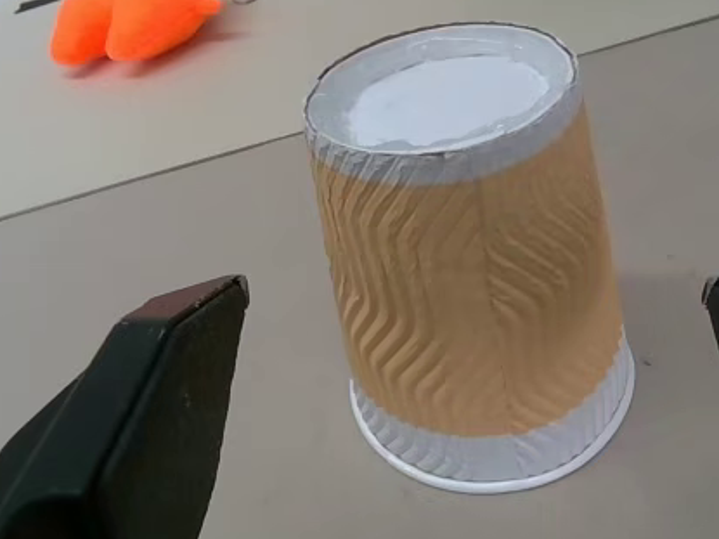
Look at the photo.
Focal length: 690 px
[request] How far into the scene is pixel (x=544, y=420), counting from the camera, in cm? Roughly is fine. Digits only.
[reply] 15
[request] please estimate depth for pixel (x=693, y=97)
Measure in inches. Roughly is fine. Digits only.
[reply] 10
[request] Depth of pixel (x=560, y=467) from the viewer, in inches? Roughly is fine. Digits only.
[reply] 6
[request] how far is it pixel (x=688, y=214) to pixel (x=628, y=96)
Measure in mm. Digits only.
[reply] 79
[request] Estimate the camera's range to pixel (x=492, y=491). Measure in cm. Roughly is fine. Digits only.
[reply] 15
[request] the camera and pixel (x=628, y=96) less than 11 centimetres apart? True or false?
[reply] false
